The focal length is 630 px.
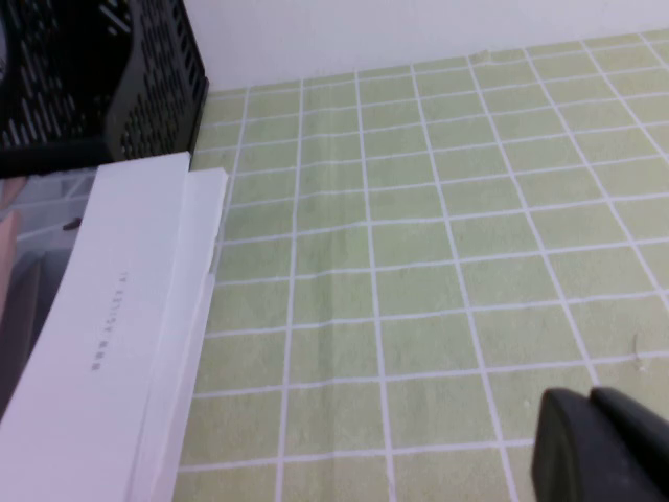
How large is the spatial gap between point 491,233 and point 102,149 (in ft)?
0.70

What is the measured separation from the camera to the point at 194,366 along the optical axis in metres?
0.32

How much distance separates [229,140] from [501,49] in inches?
9.14

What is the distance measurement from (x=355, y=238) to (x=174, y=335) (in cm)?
17.4

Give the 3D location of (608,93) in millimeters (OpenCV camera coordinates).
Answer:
(200, -117, 450)

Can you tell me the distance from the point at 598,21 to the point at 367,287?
32.0 cm

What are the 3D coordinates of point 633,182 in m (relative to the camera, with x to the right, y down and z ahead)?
(0.183, -0.045, 0.379)

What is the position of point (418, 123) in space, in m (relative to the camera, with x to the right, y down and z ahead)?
(0.066, -0.097, 0.454)

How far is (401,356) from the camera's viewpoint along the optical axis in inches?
12.14

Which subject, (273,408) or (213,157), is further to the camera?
(213,157)

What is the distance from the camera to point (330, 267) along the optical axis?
0.36 meters

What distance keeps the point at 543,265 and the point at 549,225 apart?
0.108 feet

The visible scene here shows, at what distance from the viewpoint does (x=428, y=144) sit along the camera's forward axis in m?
0.43

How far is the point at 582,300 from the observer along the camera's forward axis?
31.9cm

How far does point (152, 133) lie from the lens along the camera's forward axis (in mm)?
378

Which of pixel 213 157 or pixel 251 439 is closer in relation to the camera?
pixel 251 439

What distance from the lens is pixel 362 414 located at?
11.32 inches

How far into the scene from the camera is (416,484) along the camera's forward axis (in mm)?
260

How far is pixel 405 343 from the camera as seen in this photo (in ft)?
1.03

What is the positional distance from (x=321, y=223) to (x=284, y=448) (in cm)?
15.3

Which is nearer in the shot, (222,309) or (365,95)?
(222,309)
